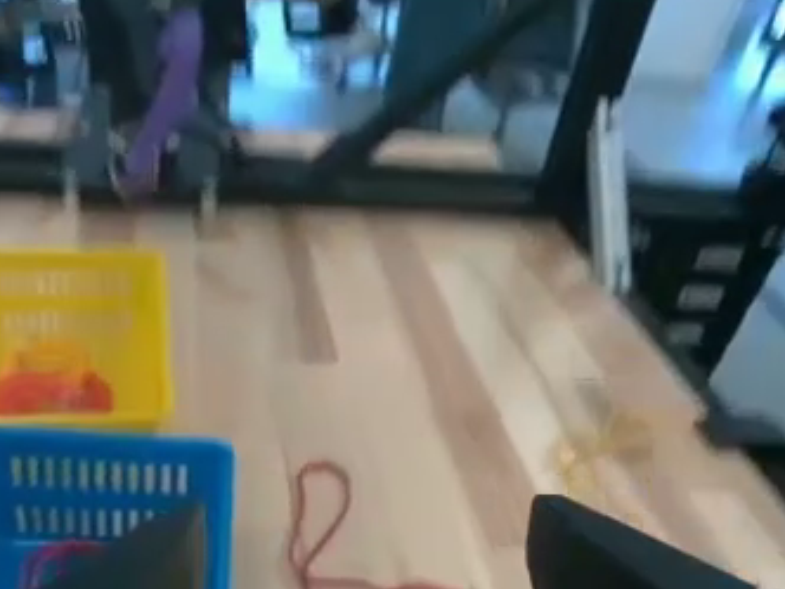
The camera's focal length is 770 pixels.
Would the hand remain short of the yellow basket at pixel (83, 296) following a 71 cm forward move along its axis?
nope
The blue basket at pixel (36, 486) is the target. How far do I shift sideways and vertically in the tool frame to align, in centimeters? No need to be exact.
left 13, then down 9
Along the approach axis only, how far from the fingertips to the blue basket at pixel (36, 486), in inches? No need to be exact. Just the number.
8
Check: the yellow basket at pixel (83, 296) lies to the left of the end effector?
yep
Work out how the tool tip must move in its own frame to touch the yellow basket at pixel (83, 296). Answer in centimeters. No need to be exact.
left 14, then down 4, then forward 34
